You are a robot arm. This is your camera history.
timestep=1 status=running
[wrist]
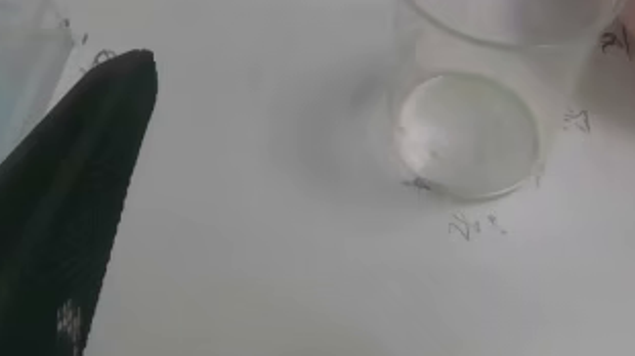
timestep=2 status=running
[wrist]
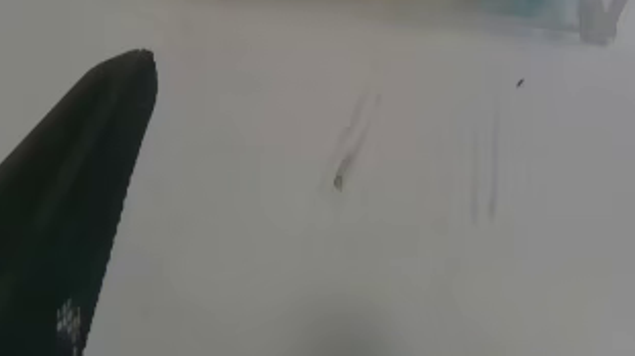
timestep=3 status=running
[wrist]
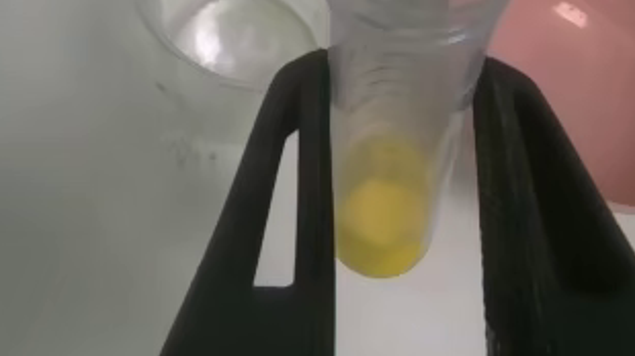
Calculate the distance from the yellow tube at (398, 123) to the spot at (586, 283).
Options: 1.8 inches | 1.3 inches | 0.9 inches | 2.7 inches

1.8 inches

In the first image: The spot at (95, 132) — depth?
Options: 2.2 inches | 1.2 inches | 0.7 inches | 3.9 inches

3.9 inches

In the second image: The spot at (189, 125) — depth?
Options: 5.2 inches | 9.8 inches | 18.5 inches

9.8 inches

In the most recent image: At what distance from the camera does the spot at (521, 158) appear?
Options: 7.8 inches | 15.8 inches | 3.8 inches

3.8 inches

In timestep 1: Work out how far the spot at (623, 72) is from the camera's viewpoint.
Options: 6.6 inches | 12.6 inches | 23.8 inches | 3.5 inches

12.6 inches

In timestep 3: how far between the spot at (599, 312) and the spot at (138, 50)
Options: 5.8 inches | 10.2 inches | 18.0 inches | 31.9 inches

10.2 inches

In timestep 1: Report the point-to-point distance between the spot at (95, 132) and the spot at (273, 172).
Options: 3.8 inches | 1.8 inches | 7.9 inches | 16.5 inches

7.9 inches

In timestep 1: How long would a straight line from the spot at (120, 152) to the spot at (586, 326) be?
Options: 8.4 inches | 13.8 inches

8.4 inches

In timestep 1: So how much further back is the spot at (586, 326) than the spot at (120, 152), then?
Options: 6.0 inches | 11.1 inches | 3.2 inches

6.0 inches

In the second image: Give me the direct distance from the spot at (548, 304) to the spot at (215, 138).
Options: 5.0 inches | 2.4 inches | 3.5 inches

5.0 inches

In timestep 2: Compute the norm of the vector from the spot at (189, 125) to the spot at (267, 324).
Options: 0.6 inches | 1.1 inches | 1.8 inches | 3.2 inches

3.2 inches

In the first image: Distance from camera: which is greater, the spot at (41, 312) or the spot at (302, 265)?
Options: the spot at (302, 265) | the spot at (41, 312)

the spot at (302, 265)

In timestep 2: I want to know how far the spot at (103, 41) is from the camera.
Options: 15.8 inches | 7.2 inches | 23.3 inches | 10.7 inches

10.7 inches

